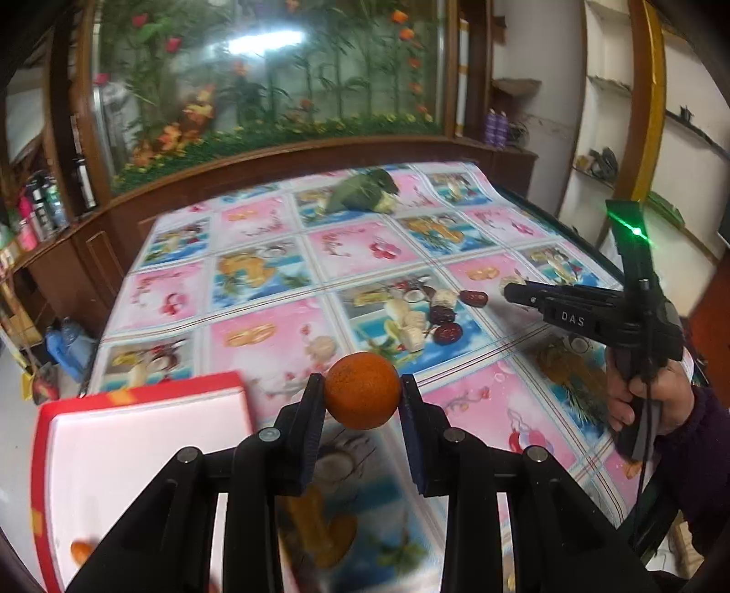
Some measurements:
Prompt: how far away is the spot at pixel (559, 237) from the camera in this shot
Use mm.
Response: 444 mm

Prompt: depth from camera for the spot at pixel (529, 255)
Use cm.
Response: 38.5 cm

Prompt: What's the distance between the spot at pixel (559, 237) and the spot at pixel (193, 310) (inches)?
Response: 24.7 in

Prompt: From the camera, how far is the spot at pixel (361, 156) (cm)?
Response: 119.7 cm

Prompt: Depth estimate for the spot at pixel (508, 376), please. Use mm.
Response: 232 mm

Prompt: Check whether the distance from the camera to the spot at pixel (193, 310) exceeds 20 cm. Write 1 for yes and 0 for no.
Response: 1

